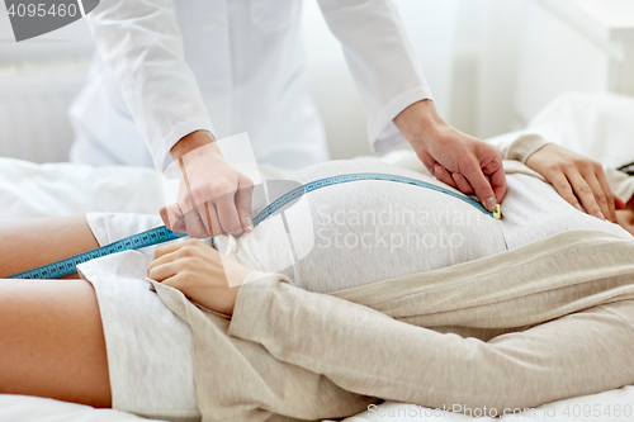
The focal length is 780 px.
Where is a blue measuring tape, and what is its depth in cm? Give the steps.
Location: (269, 211)
Opposite edges: (14, 275), (497, 211)
Span in pixels = sqrt((497 - 14)^2 + (275 - 211)^2) = 487 px
Physical span ≈ 58.0 cm
Depth = focal length * physical span / span in pixels = 780 * 58.0 / 487 = 92.9 cm
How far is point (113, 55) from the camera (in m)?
1.07
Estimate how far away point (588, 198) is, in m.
1.00
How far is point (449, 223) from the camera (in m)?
0.90
